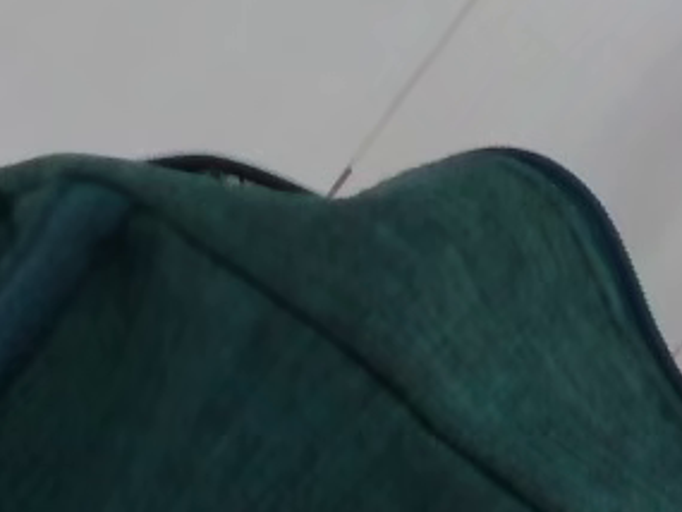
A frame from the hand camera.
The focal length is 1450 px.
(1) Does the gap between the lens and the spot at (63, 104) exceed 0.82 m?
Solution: No
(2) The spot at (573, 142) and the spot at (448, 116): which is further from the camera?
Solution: The spot at (573, 142)
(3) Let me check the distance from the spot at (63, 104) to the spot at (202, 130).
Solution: ~0.079 m
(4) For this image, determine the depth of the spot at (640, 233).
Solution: ~1.030 m
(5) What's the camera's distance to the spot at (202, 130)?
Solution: ~0.562 m
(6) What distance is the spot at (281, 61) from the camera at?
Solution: ~0.570 m
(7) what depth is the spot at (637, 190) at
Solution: ~0.966 m
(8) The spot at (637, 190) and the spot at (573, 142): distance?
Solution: ~0.147 m
